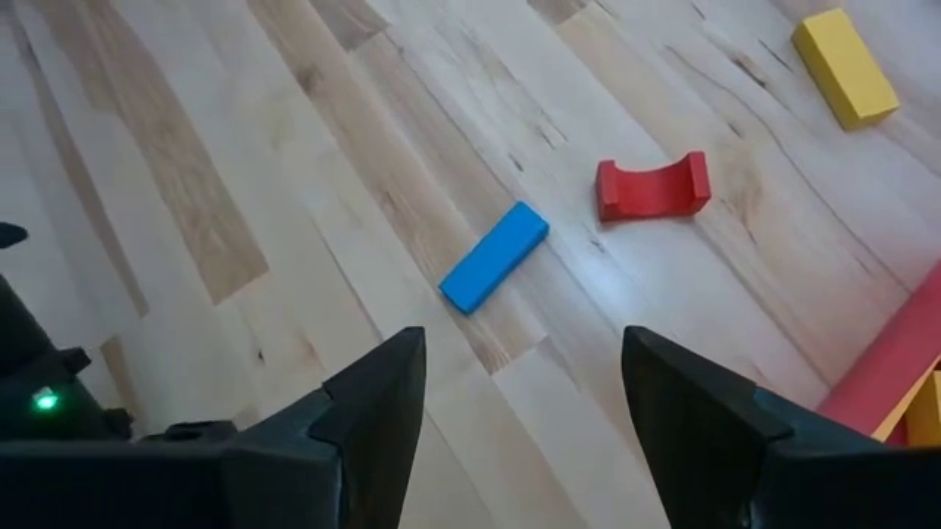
Cropping away the upper part of the picture bit by bit, which of the blue block at pixel 505,247 or the yellow block at pixel 854,85 is the last to remain?
Options: the blue block | the yellow block
Answer: the blue block
Measuring x from the photo's centre, increasing to the right, is the yellow block at pixel 854,85's horizontal error negative or positive?
Options: negative | positive
Answer: positive
Going left to right through the image, is the red arched block at pixel 665,191 the first of the blue block at pixel 505,247 and the red arched block at pixel 665,191 you would count?
Options: no | yes
Answer: no
Was the camera aimed too far left to have the red arched block at pixel 665,191 centred?
Options: yes | no
Answer: yes
Is the yellow block at pixel 854,85 in the direction the gripper goes when it moves right in the camera image?
Options: no | yes
Answer: yes
If you pan a magnifier downward starting at the photo's top edge, which of the yellow block at pixel 854,85 or the red arched block at pixel 665,191 does it pass over first?
Options: the yellow block | the red arched block
Answer: the yellow block
